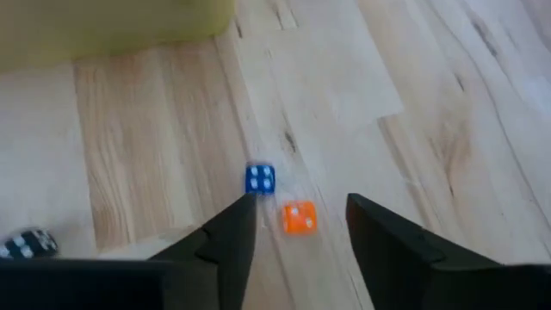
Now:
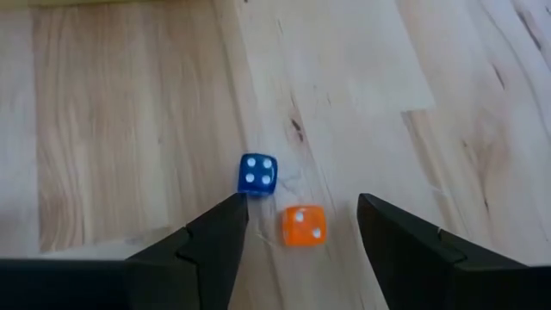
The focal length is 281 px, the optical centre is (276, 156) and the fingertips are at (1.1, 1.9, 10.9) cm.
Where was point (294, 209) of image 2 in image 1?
[291, 205]
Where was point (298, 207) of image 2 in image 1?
[294, 203]
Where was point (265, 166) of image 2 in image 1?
[265, 173]
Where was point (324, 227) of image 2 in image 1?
[315, 218]
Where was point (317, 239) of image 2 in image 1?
[310, 228]
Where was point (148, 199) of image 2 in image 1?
[175, 205]
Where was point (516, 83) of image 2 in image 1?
[475, 87]
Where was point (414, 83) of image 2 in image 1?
[386, 94]
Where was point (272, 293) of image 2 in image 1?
[279, 276]
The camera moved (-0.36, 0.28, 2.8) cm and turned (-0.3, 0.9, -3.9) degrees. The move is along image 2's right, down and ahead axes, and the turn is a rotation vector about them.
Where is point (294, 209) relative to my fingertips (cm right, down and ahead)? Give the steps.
In image 1: (291, 205)
Lens distortion: small
Corrected for the turn = (291, 205) rotated by (0.3, -0.9, 3.9) degrees = (283, 204)
Disparity in x = 283 - 294 = -11 px
Pixels from centre = 283 - 276 = 7 px
Depth = (focal length * move right - pixels from centre * move ahead) / disparity = (281 * (-0.36) - 7 * 2.8) / (-11) = (-101.16 - 19.6) / (-11) = -120.76 / (-11) = 11.0 cm
Right of the camera = (x - centre x) * depth / focal length = (294 - 276) * 11.0 / 281 = 0.7 cm
Down from the camera = (y - centre y) * depth / focal length = (209 - 156) * 11.0 / 281 = 2.1 cm
From the fingertips = (right, down, depth) - fingertips = (0.7, 2.1, 11.0) - (1.1, 1.9, 10.9) = (-0.4, 0.2, 0.1) cm
Is that point where the fingertips would close? yes
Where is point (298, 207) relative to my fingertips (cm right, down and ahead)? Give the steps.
In image 1: (294, 203)
Lens distortion: small, but there's too little parallax to triangulate reliably
Depth by eye: about 10.8 cm
Right of the camera = (x - centre x) * depth / focal length = (298 - 276) * 10.8 / 281 = 0.8 cm
Down from the camera = (y - centre y) * depth / focal length = (207 - 156) * 10.8 / 281 = 2.0 cm
From the fingertips = (right, down, depth) - fingertips = (0.8, 2.0, 10.8) - (1.1, 1.9, 10.9) = (-0.3, 0.1, -0.1) cm
Is that point where the fingertips would close? yes
